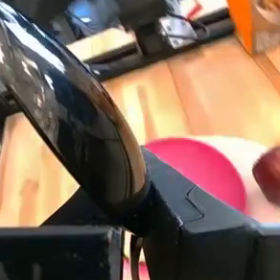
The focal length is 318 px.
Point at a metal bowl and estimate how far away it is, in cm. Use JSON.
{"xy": [40, 63], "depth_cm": 7.8}
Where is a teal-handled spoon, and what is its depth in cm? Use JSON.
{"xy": [59, 91], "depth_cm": 7.8}
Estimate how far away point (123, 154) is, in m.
0.08
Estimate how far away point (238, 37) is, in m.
0.57
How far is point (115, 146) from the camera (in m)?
0.08
